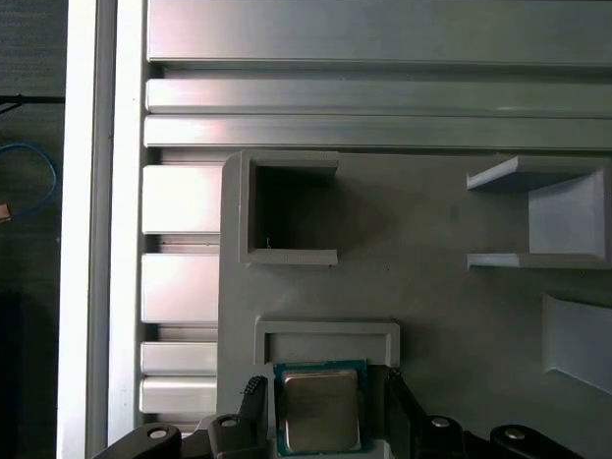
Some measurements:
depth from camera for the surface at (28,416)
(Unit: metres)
0.997 m
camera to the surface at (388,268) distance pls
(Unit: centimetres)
16.8 cm
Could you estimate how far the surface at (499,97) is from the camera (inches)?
7.1 in
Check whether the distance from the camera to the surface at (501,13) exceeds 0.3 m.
no
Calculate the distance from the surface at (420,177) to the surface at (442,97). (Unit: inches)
1.6 in
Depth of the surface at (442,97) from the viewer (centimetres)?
18.0 cm
